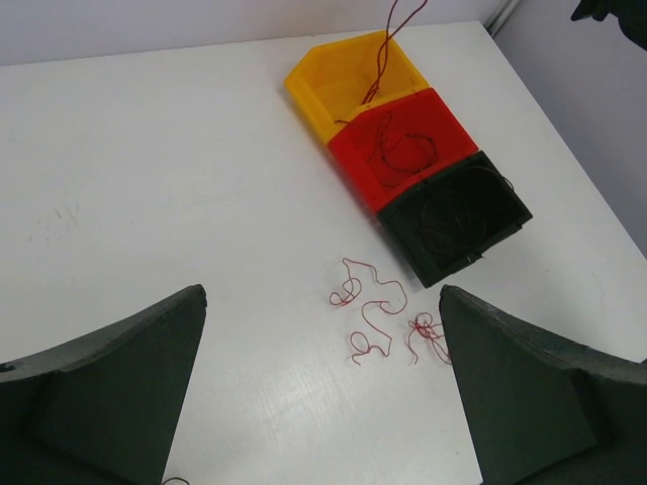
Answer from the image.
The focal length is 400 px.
[request] In this image, is the point at <146, 52> over 200mm away from the camera?
[reply] yes
[request] In this image, is the point at <404, 311> over 900mm away from the camera?
[reply] no
[request] In this image, is the point at <221, 156> over 290mm away from the camera?
[reply] yes
[request] In this image, is the point at <153, 216> over 300mm away from the camera?
[reply] yes
[request] In this image, is the point at <465, 60> over 1000mm away from the camera?
[reply] no
